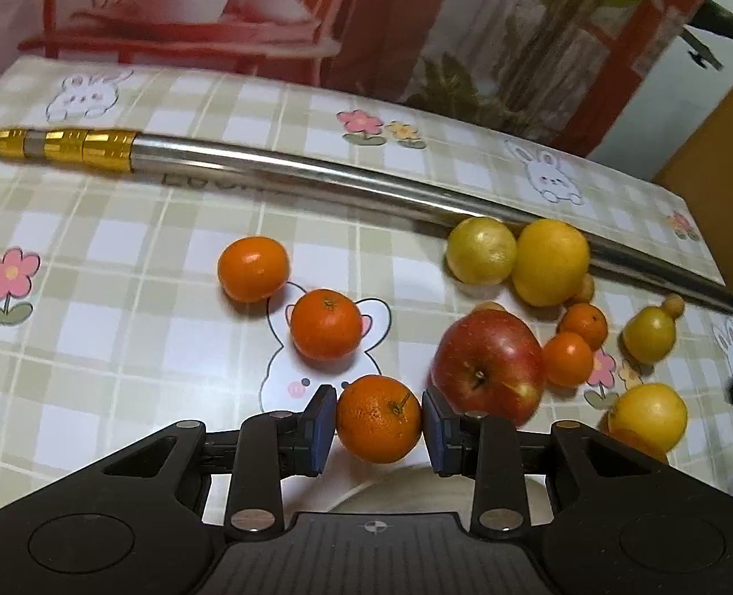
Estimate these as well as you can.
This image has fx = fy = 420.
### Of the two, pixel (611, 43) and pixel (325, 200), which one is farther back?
pixel (611, 43)

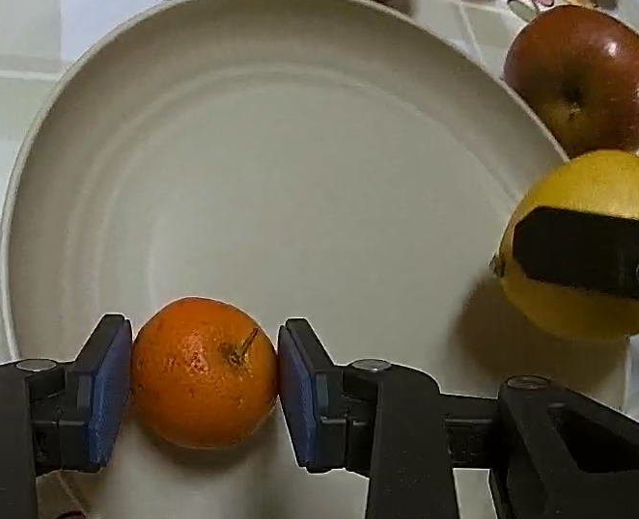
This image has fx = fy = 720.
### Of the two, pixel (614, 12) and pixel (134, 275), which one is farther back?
pixel (614, 12)

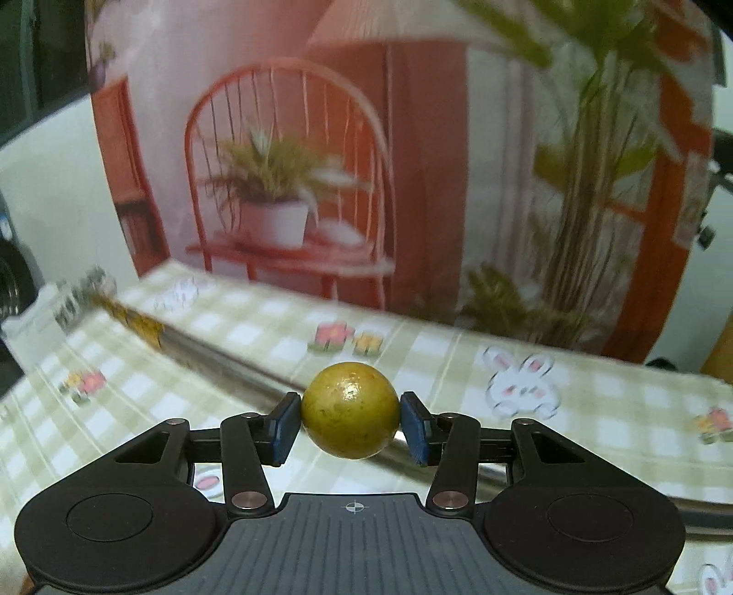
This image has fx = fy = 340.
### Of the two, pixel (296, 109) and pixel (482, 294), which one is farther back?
pixel (482, 294)

